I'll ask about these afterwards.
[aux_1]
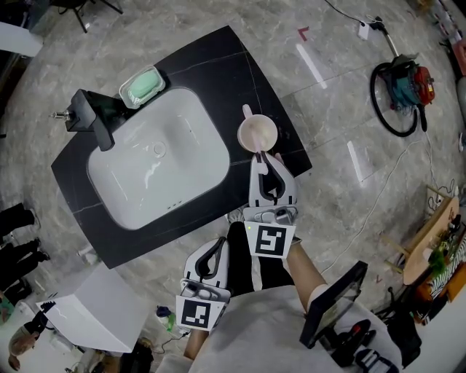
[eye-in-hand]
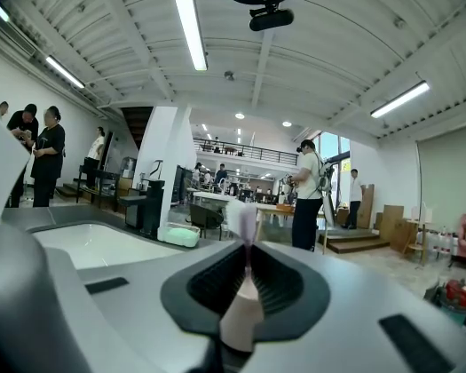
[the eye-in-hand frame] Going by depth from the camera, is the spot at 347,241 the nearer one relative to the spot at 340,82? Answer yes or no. No.
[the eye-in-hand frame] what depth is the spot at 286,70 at 1.41 meters.
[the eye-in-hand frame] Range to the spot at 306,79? 1.49 meters.
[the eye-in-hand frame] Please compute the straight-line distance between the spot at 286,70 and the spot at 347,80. 1.02 meters.
